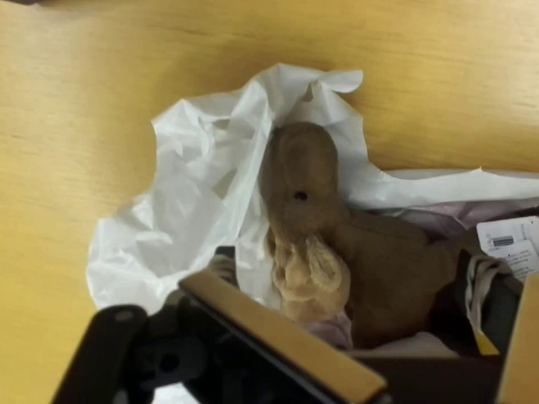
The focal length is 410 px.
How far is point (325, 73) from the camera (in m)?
0.233
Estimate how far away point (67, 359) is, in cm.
40.8
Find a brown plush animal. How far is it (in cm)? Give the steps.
Position in the image: (359, 261)
Edge pixels: (262, 193), (430, 306)
Size in the image = sqrt((430 - 262)^2 + (306 - 193)^2) = 202 px
Real size: about 11.6 cm
Distance from the camera = focal length * real size / size in the image = 410 * 11.6 / 202 = 23.5 cm
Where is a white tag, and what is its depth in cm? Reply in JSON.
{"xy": [501, 233], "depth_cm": 23.7}
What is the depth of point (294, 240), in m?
0.229
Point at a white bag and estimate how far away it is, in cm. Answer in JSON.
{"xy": [199, 211], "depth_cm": 22.7}
